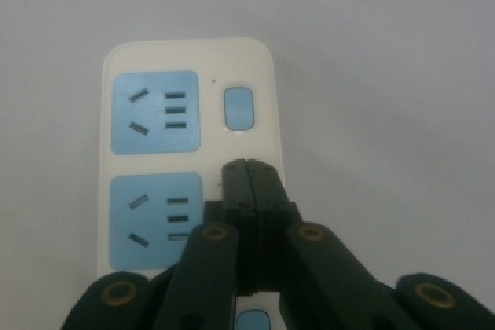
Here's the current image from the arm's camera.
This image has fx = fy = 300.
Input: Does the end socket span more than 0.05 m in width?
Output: nope
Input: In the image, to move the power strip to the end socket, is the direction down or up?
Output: down
